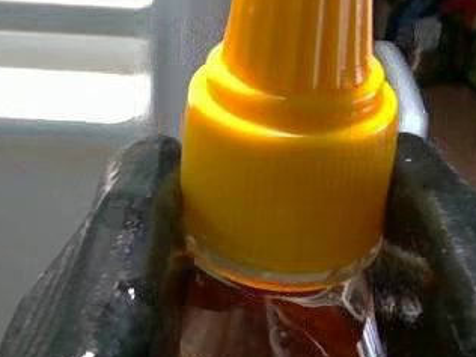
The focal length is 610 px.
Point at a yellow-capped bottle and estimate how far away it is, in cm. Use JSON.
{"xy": [292, 107], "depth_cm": 7.0}
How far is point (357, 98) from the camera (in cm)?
7.1
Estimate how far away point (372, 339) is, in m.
0.086
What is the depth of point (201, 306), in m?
0.084
